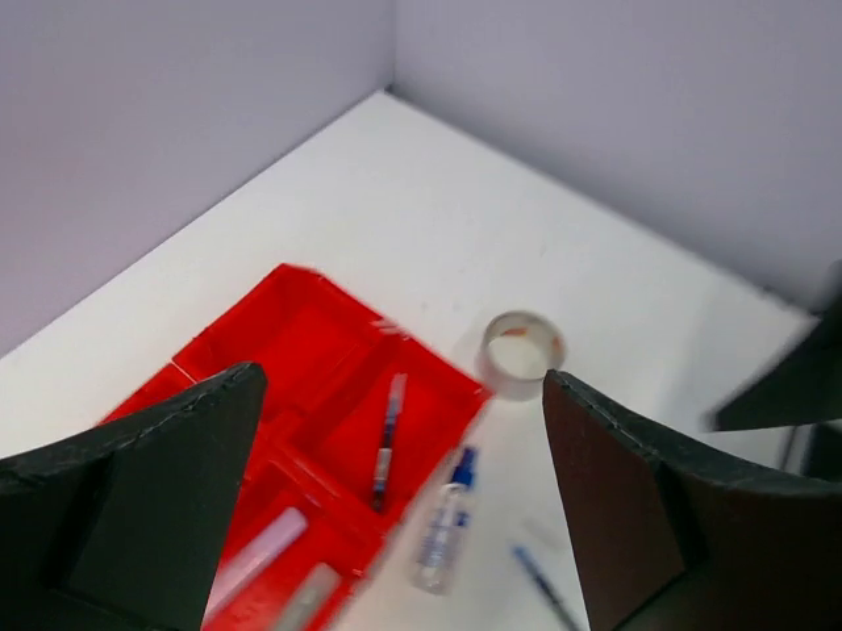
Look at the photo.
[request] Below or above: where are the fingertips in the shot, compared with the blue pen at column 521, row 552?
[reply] In the shot, the fingertips are above the blue pen at column 521, row 552.
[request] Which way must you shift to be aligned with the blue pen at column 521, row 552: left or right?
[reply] From what I can see, right.
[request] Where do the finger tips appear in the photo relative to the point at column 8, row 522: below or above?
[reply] In the photo, the finger tips are above the point at column 8, row 522.
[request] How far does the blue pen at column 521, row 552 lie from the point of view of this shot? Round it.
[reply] 46 cm, roughly.
